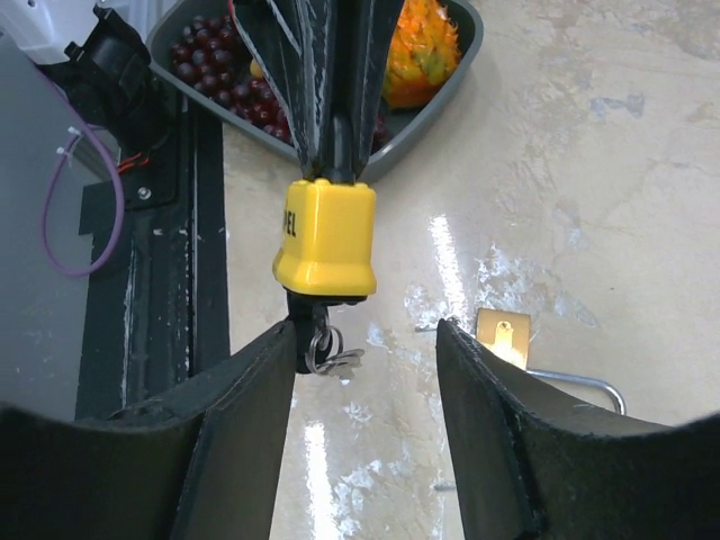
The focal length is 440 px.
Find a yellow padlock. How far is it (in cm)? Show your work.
Position in the image: (323, 259)
Opposite edges: (325, 179), (325, 296)
Apparent span = 296 − 179 = 117 px
Physical span ≈ 3.5 cm
Distance from the camera = focal length × physical span / apparent span = 440 × 3.5 / 117 = 13.2 cm
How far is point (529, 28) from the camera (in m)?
0.52
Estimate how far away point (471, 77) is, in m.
0.51
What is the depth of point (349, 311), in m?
0.42
